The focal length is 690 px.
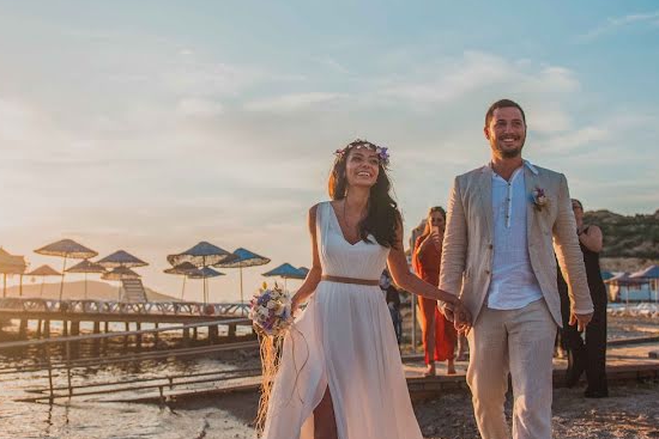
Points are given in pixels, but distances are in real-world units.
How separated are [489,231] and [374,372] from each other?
1.03m

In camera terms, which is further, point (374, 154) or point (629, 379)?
point (629, 379)

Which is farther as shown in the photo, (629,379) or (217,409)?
(217,409)

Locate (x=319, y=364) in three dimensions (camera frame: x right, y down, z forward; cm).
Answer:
(-6, 78, 378)

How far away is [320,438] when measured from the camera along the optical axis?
3.72m

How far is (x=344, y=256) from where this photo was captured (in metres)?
3.89

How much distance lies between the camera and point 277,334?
13.3 ft

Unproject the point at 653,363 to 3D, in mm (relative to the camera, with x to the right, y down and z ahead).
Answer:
(3625, 1598, 8208)

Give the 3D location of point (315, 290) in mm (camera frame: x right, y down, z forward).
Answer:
(-86, 405, 4020)

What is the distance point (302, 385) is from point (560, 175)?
1.88 m

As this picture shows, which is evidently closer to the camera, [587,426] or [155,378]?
[587,426]

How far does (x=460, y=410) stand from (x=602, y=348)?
4.99 feet

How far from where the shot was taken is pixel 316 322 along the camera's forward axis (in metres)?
3.89

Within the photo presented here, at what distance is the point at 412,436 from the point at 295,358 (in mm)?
791

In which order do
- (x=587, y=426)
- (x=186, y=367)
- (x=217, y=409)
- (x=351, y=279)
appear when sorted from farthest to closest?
(x=186, y=367), (x=217, y=409), (x=587, y=426), (x=351, y=279)

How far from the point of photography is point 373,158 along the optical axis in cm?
412

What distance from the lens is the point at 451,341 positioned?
8.57 metres

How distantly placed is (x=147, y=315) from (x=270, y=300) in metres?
31.0

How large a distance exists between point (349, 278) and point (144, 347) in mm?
32677

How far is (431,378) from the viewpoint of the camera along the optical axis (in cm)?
806

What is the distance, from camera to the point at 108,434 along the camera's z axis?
8.41 m

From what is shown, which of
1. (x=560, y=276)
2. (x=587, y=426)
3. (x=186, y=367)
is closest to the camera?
(x=587, y=426)

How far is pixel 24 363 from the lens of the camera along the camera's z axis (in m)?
22.5
